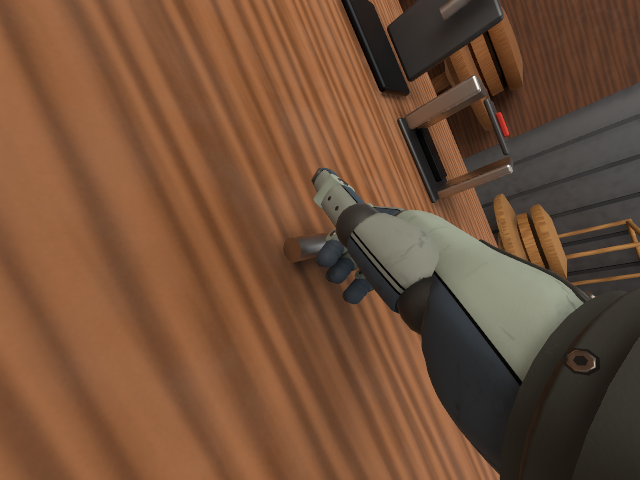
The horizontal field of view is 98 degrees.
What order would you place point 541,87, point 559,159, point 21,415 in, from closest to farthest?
point 21,415
point 541,87
point 559,159

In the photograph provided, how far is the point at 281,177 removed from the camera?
19.7 cm

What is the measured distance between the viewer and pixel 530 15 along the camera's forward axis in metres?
1.980

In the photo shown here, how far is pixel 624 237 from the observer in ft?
7.096

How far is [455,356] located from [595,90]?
2870mm

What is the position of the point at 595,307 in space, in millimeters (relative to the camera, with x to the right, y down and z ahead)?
(48, 12, 48)

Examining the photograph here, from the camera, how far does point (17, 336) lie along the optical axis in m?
0.087

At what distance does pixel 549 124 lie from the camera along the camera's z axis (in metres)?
2.173

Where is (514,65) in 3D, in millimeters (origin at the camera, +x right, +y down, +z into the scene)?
(1247, -1119, 1777)

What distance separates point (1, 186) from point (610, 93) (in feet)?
9.651

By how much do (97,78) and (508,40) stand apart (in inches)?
91.64

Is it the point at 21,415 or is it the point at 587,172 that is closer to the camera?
the point at 21,415

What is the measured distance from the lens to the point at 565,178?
2218 mm

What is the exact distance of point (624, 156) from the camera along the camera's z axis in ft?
6.611

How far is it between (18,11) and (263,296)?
15.9cm

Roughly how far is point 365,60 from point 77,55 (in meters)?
0.364

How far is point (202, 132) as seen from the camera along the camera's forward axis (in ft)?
0.520

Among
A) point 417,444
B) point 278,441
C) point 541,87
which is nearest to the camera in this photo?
point 278,441

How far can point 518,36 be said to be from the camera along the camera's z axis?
2049 millimetres

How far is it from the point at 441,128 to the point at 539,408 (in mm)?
712

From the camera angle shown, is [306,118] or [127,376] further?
[306,118]

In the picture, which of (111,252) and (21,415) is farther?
(111,252)

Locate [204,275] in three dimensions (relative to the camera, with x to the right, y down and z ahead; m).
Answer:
(-0.057, 0.017, 0.136)
